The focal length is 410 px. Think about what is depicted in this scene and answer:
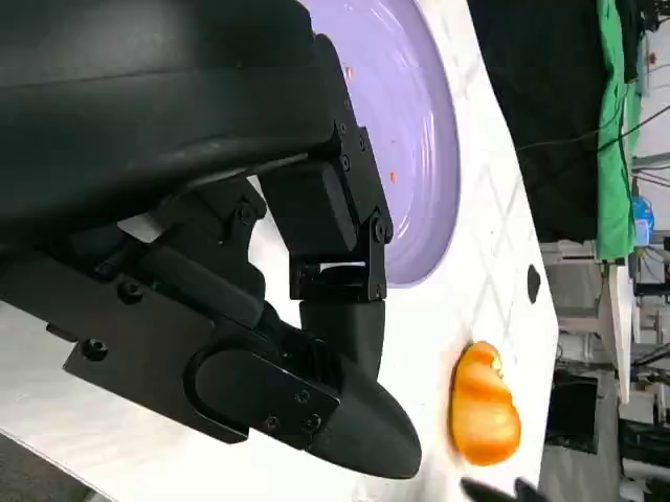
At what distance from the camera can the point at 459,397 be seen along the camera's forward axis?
14.10 inches

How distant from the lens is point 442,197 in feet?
1.040

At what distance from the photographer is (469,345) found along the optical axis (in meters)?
0.405

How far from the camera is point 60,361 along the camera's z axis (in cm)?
13.1

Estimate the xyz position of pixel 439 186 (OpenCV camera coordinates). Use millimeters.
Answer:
(76, -51, 319)

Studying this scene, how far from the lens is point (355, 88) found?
10.00 inches

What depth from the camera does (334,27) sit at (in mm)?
239

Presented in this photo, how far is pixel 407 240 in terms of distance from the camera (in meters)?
0.287

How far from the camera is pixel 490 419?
1.126 feet

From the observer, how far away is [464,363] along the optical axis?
37.3 cm

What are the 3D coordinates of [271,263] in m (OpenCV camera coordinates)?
(-0.034, 0.005, 0.203)
